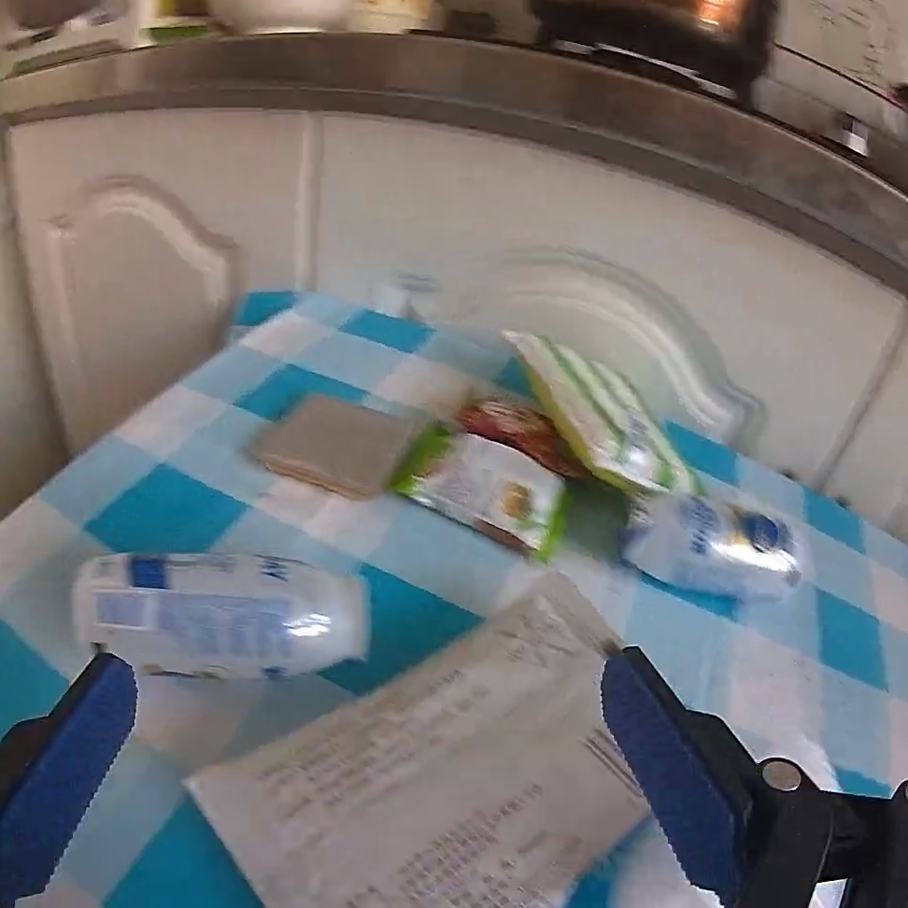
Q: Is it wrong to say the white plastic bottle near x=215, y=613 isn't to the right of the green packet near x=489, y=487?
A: no
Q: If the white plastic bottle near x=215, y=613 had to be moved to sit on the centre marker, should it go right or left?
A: right
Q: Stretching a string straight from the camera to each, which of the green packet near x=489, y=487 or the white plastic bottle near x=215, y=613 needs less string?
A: the white plastic bottle
